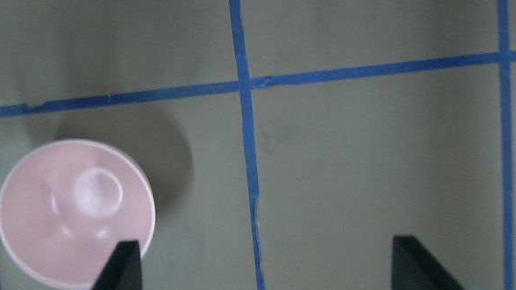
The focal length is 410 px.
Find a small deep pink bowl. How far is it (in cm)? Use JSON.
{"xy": [76, 197], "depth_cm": 36.6}
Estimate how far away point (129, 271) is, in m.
0.130
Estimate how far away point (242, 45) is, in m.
0.357
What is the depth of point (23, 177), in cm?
32.7
